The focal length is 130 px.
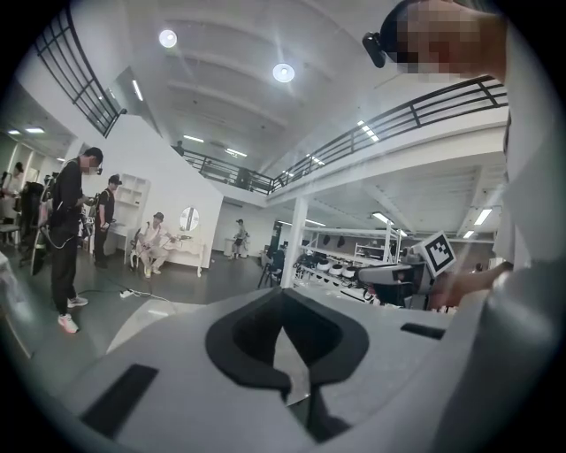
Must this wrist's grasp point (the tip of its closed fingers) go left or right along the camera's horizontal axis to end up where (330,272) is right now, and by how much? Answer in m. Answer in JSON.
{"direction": "right", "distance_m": 0.838}

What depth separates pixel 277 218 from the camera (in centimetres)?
644.2

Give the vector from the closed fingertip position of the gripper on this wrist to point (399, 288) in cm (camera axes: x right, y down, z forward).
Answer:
(19.3, 5.9, 6.0)

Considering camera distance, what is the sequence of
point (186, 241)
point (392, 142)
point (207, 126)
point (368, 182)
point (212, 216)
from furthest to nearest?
point (207, 126), point (212, 216), point (186, 241), point (368, 182), point (392, 142)

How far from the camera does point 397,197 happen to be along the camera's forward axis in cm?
257.9

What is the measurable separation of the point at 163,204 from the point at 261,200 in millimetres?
3433

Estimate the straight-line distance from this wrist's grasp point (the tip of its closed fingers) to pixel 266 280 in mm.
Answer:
3657

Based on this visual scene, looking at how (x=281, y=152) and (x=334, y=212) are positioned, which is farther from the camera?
(x=281, y=152)

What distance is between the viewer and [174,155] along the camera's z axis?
256.1 centimetres

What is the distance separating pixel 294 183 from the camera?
3450mm

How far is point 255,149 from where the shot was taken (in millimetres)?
6757

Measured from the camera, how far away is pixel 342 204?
4.009m

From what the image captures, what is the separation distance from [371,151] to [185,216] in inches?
156.68

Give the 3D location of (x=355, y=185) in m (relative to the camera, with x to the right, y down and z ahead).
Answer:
(1.320, -0.680, 2.147)

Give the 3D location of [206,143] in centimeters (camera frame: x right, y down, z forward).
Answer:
(-430.4, -456.7, 635.9)

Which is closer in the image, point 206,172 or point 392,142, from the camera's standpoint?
point 392,142

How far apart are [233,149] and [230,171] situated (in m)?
2.837

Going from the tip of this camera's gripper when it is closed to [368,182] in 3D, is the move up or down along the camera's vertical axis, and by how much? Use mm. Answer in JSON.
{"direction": "up", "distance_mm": 736}

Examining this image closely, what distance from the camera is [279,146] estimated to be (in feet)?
20.654

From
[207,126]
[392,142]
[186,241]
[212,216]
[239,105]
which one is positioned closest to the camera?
[392,142]

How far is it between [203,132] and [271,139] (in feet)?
11.824

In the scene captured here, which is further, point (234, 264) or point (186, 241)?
point (234, 264)

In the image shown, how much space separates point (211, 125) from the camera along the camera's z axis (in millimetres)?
5115

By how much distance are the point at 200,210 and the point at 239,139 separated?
5077 mm

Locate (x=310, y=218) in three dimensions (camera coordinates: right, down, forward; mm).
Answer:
(1266, -197, 5714)

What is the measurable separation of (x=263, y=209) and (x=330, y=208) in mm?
2871

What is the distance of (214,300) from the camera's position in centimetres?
194.0
